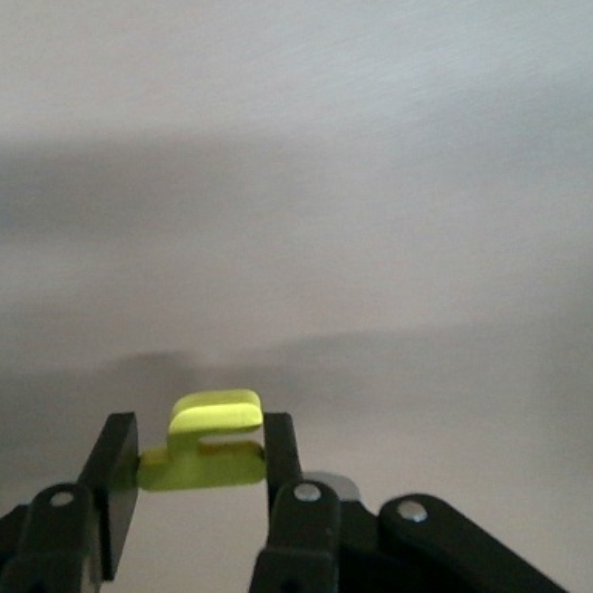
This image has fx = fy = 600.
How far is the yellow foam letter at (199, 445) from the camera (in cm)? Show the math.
True size ≈ 2.4 cm
Endpoints: (196, 393), (202, 489)
Apparent size = √((202 - 196)² + (489 - 393)²) = 96 px
Depth = focal length · true size / apparent size = 600 · 2.4 / 96 = 15.0 cm
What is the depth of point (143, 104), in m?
0.185
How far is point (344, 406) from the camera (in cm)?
20.6
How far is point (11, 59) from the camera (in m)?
0.181
